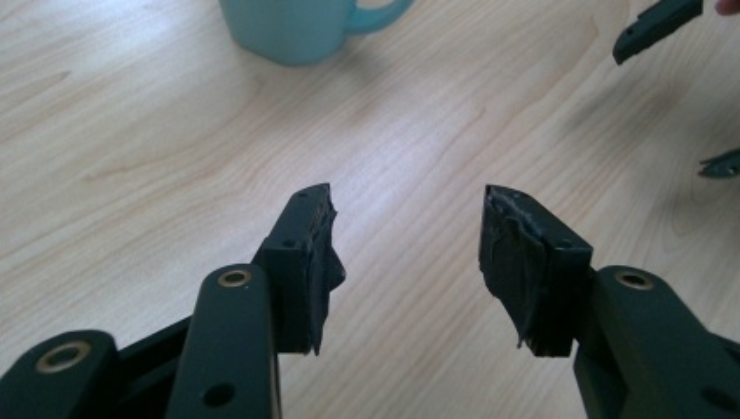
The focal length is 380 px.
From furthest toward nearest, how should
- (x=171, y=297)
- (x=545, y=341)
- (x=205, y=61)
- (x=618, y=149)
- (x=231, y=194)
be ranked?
(x=618, y=149) > (x=205, y=61) > (x=231, y=194) > (x=171, y=297) > (x=545, y=341)

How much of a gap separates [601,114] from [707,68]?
0.116 metres

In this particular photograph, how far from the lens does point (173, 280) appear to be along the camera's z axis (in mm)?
161

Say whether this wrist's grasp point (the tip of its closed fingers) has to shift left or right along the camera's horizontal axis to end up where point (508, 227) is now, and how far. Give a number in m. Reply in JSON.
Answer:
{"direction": "right", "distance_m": 0.024}

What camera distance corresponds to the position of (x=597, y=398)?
0.066 metres

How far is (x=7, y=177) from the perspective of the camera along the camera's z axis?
0.165m

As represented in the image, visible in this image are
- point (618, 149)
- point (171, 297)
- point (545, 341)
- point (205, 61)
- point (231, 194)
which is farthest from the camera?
point (618, 149)

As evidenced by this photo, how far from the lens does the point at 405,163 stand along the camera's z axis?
203mm

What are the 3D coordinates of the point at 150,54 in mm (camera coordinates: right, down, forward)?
(-117, -83, 201)

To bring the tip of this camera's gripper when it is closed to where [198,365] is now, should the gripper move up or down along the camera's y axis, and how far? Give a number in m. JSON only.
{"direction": "down", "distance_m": 0.020}

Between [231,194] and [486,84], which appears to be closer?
[231,194]

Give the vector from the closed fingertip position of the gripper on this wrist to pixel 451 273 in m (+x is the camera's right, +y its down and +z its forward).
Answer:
(0.029, 0.029, 0.073)

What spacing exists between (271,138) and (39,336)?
0.125m

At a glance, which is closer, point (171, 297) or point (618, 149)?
point (171, 297)

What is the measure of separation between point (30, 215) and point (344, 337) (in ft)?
0.474

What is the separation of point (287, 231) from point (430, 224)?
0.397ft

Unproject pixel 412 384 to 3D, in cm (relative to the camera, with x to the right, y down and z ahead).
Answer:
(1.8, 7.5, 16.2)

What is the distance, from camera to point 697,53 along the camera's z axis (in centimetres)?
28.4

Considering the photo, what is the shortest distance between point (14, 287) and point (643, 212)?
0.310 metres

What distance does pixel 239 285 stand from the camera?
70 millimetres

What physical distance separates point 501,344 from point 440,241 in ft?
0.181

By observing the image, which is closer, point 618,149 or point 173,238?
point 173,238

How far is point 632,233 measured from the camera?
212mm

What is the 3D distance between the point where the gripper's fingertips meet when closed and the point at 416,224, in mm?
80

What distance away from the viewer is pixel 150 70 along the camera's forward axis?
0.648ft

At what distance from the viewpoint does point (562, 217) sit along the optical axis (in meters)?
0.208

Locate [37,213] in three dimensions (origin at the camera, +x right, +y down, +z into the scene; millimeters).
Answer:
(-143, 2, 162)
